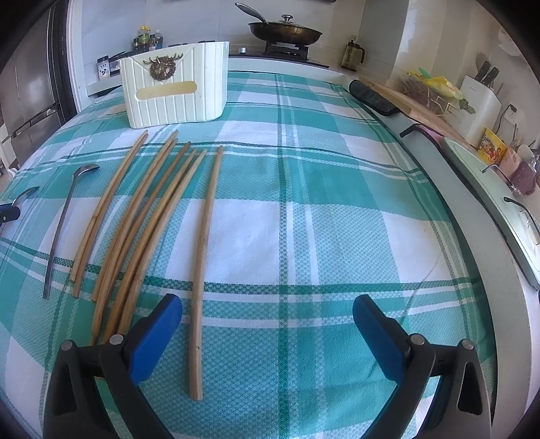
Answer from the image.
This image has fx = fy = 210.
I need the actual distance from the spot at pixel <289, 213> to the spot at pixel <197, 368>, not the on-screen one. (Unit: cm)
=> approx. 13.1 centimetres
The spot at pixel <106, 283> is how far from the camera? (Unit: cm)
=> approx. 10.7 centimetres
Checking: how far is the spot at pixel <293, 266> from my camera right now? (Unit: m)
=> approx. 0.140 metres
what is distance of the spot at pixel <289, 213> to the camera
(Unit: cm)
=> approx. 16.9 centimetres
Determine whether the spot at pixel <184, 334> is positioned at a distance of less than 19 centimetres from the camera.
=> yep
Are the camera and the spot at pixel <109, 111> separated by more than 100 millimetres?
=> yep
